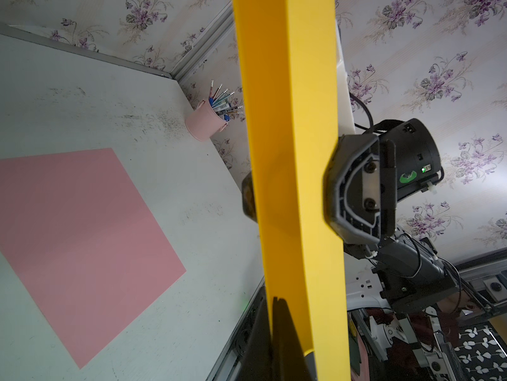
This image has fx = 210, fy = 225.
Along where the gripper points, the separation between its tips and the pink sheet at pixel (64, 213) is 22.7cm.
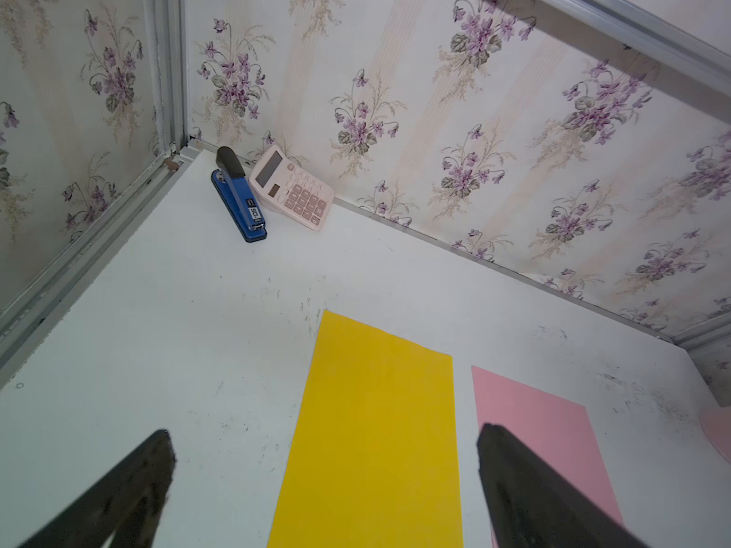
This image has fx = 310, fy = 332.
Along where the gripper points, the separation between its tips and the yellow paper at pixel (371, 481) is 14.8cm.
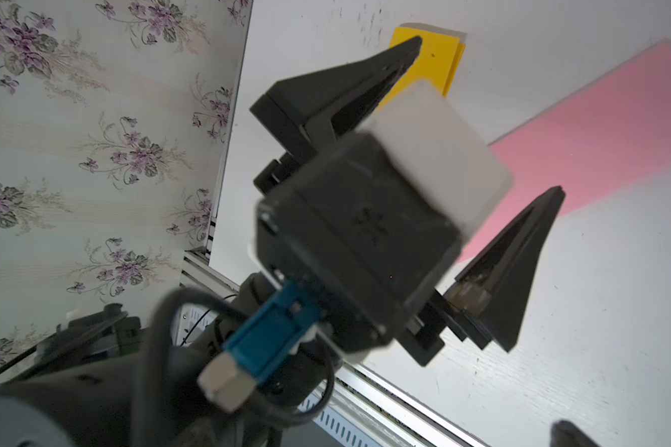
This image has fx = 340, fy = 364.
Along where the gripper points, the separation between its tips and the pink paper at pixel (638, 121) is 29.7cm.
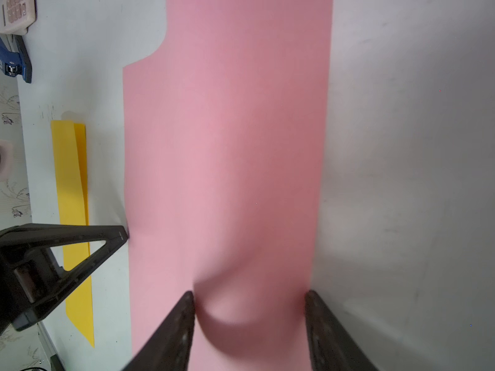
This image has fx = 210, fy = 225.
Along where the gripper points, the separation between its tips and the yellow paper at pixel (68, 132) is 19.6cm.
